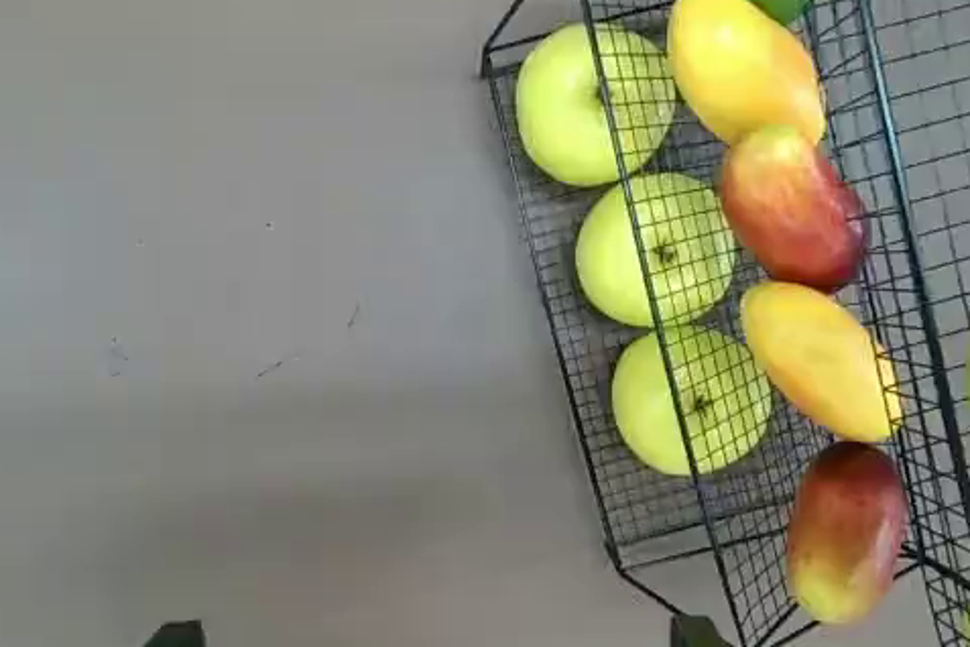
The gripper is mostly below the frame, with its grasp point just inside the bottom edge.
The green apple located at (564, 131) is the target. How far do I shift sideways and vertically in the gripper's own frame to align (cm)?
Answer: Right 5.8 cm; up 15.6 cm.
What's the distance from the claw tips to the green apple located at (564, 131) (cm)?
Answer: Roughly 43.1 cm.
